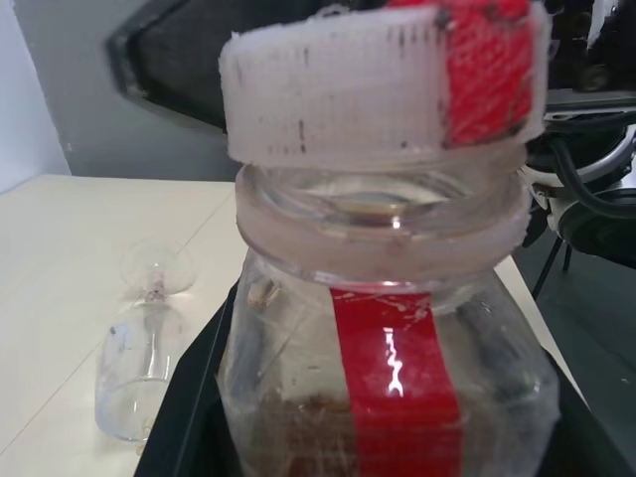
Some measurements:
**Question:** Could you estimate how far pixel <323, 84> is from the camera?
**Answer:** 0.062 metres

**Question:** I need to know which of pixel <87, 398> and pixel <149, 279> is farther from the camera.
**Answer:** pixel <149, 279>

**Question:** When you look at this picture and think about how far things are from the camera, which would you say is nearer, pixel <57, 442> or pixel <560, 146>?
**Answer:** pixel <560, 146>

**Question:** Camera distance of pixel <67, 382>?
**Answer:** 0.311 metres

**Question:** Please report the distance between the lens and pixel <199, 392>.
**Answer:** 0.063 metres

